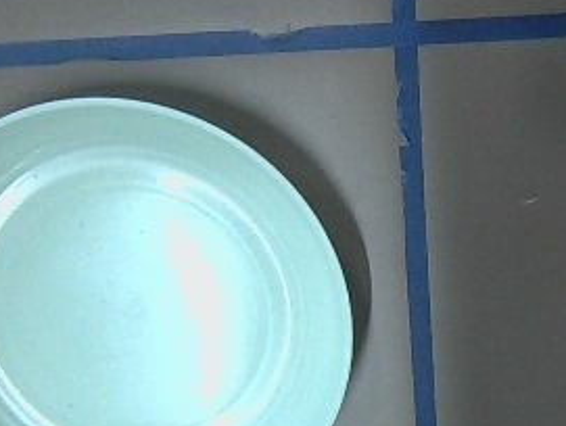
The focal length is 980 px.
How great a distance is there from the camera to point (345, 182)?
42.4 centimetres

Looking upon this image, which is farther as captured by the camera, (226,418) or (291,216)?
(226,418)

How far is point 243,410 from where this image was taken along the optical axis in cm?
44.5

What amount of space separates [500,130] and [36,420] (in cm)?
24.6

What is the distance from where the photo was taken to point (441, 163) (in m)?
0.416

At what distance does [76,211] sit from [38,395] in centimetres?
8.8

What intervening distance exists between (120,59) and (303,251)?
10.9 cm

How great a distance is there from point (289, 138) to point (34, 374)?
157mm

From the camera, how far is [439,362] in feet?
1.432

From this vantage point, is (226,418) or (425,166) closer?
(425,166)

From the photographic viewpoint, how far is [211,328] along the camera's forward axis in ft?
1.445

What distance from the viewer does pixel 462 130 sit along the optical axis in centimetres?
41.2

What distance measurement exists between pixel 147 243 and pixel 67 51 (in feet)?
0.279

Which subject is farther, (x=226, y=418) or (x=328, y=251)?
(x=226, y=418)

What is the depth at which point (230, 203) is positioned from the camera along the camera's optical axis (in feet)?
1.386

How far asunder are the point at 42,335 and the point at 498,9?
0.243 m

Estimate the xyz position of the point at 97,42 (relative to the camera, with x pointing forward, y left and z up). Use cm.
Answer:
(42.7, 7.5, 6.9)

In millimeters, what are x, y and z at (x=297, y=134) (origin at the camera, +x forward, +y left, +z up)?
(423, -7, 33)

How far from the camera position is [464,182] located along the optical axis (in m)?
0.417

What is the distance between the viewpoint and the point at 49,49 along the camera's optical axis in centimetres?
43.0

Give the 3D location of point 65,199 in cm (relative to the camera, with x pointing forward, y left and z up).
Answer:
(43.6, 9.0, 0.5)
